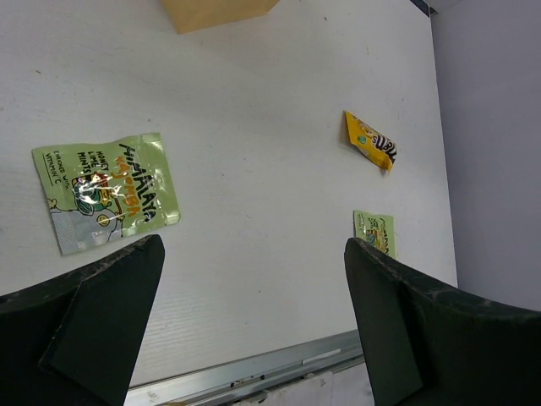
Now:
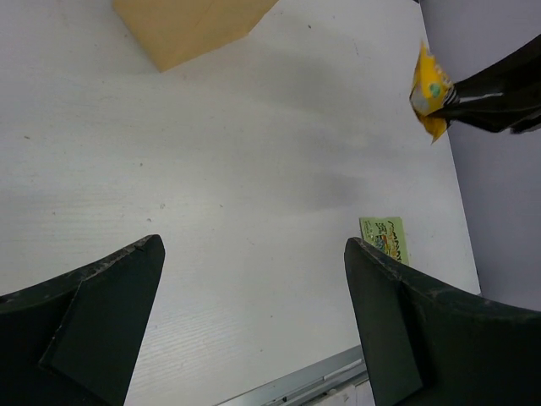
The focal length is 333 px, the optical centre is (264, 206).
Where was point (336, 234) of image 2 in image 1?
[329, 222]
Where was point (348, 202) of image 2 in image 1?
[344, 193]
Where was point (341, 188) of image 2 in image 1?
[339, 178]
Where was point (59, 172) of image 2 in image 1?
[66, 112]
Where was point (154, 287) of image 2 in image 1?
on the gripper
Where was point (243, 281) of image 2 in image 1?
[235, 252]
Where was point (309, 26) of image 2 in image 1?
[325, 18]
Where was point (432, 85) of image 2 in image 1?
moved
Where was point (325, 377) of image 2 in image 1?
[303, 361]
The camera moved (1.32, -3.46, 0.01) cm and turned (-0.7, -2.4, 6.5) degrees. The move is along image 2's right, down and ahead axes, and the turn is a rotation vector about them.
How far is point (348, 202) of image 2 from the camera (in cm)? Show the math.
Match in image 1: (344, 193)
Lens distortion: small
Corrected for the turn = (344, 193) rotated by (0.7, 2.4, -6.5) degrees = (357, 179)
Shift in y = 179 - 202 = -23 px
Pixels from centre = 179 - 206 = -27 px
Depth = (focal length * move down - pixels from centre * move ahead) / shift = (333 * (-3.46) - (-27) * 0.01) / (-23) = (-1152.18 - (-0.27)) / (-23) = -1151.91 / (-23) = 50.1 cm
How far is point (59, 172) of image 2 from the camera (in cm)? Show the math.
Match in image 1: (66, 112)
Lens distortion: small
Corrected for the turn = (66, 112) rotated by (0.7, 2.4, -6.5) degrees = (75, 132)
Shift in y = 132 - 172 = -40 px
Pixels from centre = 132 - 206 = -74 px
Depth = (focal length * move down - pixels from centre * move ahead) / shift = (333 * (-3.46) - (-74) * 0.01) / (-40) = (-1152.18 - (-0.74)) / (-40) = -1151.44 / (-40) = 28.8 cm
